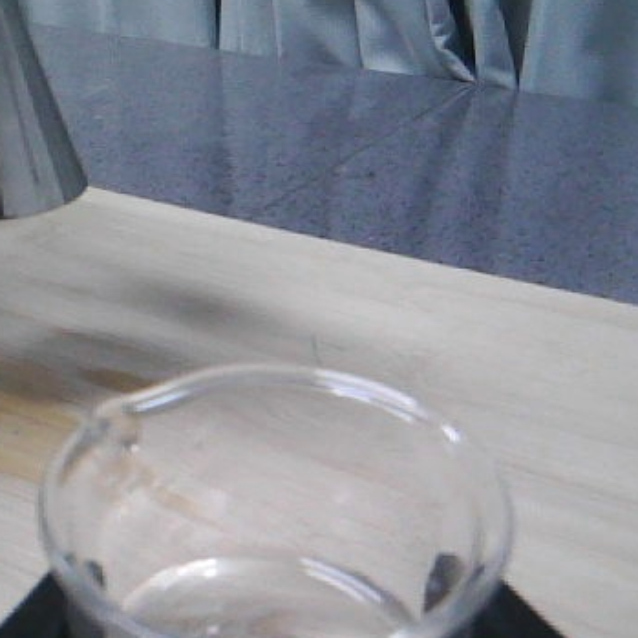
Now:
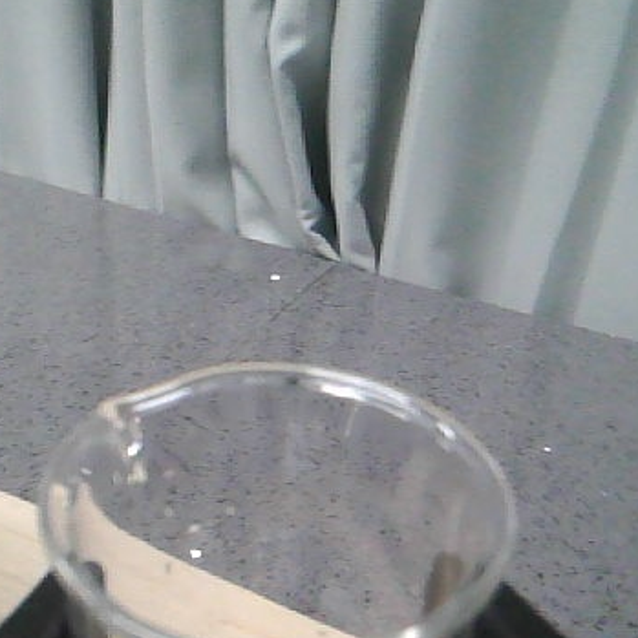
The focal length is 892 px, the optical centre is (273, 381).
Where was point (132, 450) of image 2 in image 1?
moved
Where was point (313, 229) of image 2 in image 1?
[447, 47]
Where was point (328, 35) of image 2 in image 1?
out of view
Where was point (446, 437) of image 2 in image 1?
moved
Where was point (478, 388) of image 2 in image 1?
out of view
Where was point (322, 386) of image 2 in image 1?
moved
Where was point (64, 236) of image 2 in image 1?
[185, 75]
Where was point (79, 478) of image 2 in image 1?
moved
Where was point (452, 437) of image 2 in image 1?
moved
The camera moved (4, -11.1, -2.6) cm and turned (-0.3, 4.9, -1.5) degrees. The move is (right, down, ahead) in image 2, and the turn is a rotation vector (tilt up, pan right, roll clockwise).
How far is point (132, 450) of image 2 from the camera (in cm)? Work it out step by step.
Match in image 1: it moved, so can't triangulate
Depth by eye ≈ 10.9 cm
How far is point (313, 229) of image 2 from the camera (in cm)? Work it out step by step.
Match in image 1: (447, 47)
Lens distortion: small
Without the rotation = (447, 47) rotated by (0.3, -4.9, 1.5) degrees = (378, 50)
Disparity in y = 50 - 229 = -179 px
Pixels from centre = 50 - 381 = -331 px
Depth = (focal length · move down - pixels from centre · move ahead) / disparity = (892 · (-11.1) - (-331) · (-2.6)) / (-179) = (-9901.2 - 860.6) / (-179) = -10761.8 / (-179) = 60.1 cm
